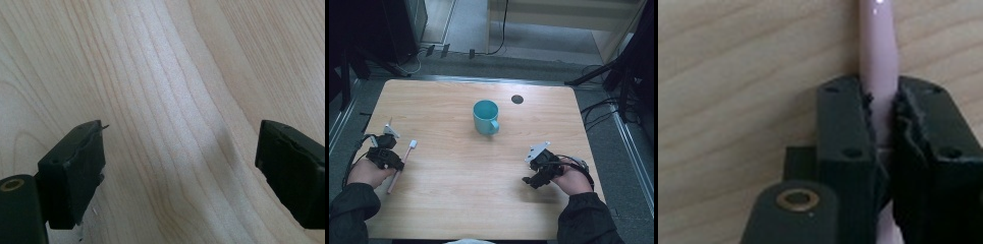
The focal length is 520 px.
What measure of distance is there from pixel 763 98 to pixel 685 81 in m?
0.02

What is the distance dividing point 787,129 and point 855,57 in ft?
0.07

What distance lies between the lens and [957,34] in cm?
10.8

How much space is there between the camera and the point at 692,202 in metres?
0.11

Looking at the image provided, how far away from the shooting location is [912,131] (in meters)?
0.08

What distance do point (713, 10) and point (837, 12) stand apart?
2.4 centimetres

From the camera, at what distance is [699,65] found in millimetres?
101

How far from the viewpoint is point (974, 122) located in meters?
0.11

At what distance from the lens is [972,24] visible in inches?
4.24

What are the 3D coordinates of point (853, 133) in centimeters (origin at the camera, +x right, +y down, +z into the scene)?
(0.5, 0.2, 8.0)

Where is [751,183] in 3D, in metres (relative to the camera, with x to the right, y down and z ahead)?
(-0.014, 0.013, 0.108)

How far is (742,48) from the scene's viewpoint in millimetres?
101

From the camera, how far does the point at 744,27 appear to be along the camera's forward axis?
10.1cm

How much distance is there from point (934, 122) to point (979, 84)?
0.111ft

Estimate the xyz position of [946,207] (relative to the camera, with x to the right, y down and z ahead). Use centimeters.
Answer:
(1.9, 1.3, 7.7)

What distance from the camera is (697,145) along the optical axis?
0.10 m
